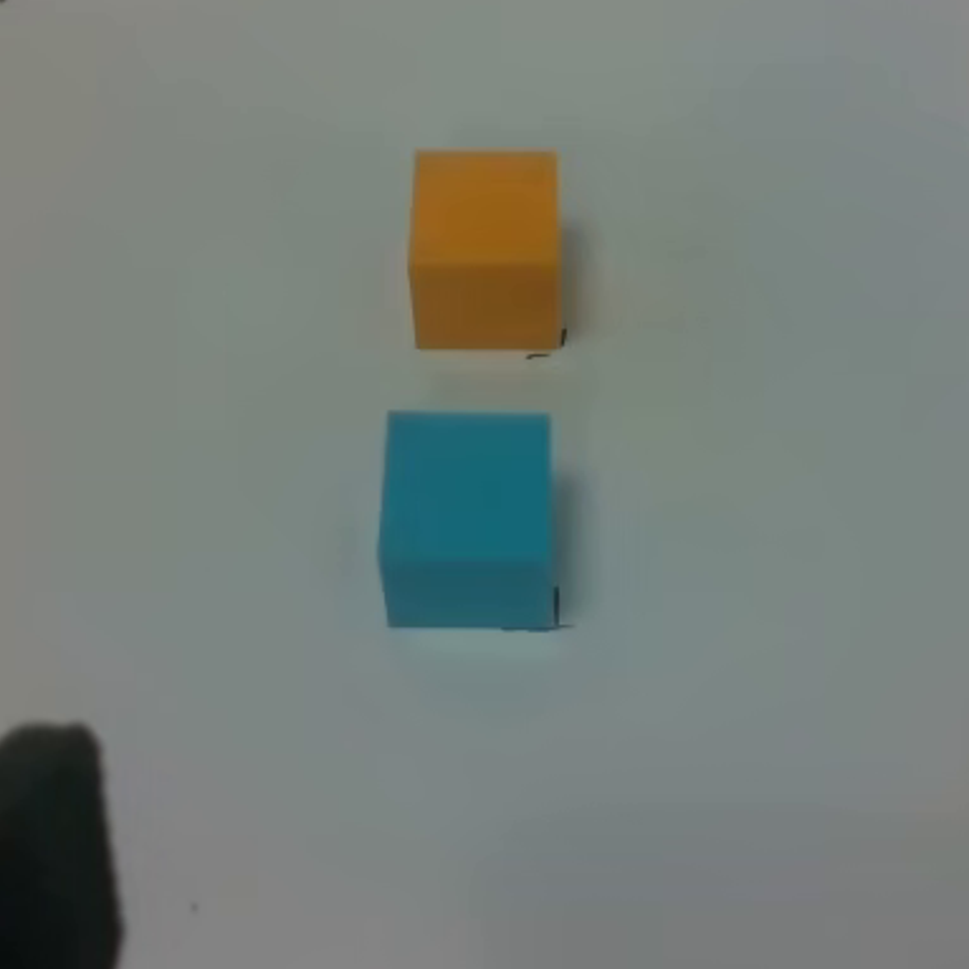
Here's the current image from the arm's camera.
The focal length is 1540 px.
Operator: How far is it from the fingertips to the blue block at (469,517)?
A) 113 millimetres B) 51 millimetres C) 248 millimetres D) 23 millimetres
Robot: C
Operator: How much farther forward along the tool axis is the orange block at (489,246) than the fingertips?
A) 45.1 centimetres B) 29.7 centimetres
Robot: B
